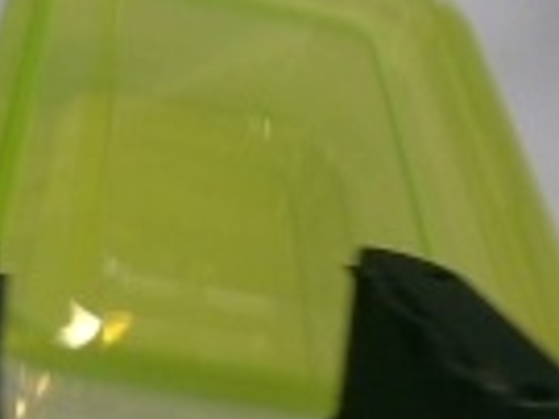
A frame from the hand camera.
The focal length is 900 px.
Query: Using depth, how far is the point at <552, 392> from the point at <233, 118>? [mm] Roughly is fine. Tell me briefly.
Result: It comes to 134 mm.
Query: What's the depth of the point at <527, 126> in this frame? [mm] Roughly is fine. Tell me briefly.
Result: Roughly 316 mm from the viewpoint.
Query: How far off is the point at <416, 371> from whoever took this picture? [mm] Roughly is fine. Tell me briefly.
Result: 88 mm from the camera.
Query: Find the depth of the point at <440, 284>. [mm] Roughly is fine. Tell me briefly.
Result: It's roughly 98 mm from the lens.
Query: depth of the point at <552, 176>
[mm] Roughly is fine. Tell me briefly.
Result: I'd say 297 mm.
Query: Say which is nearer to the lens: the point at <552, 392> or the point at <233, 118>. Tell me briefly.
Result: The point at <552, 392> is closer to the camera.
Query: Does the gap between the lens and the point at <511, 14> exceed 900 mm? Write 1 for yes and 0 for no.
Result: 0
